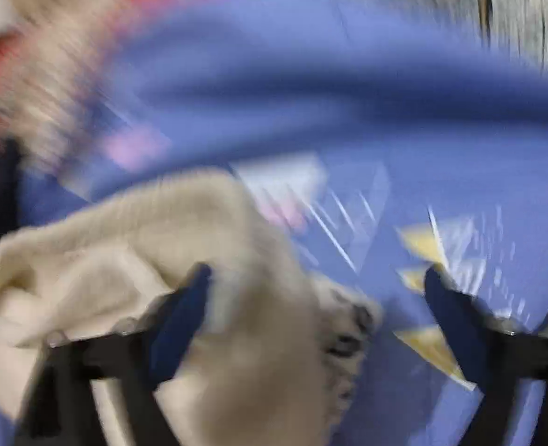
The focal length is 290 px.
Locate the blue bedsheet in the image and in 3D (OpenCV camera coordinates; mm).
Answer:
(407, 121), at (127, -96, 240)

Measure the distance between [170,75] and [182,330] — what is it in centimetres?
23.7

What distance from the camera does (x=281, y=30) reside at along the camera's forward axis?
184mm

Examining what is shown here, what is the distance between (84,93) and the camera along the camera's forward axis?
300mm

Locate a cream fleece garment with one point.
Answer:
(239, 318)

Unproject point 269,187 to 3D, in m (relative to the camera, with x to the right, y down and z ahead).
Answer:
(-0.005, -0.033, 0.265)

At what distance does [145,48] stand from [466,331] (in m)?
0.335

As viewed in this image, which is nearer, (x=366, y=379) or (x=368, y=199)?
(x=366, y=379)

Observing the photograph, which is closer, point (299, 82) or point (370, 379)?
point (370, 379)

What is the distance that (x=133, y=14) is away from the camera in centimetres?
29.4

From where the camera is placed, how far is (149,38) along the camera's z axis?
0.230m

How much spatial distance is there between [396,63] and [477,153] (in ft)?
0.375

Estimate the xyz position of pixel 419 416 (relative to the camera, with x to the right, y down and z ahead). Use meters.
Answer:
(0.091, 0.136, 0.144)

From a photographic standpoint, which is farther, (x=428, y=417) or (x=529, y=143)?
(x=529, y=143)

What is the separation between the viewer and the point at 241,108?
255 mm

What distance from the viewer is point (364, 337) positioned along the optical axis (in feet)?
0.602

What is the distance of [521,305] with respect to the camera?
0.146 m

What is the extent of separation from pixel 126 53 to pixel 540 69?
43.9 centimetres

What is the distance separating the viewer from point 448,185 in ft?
0.686
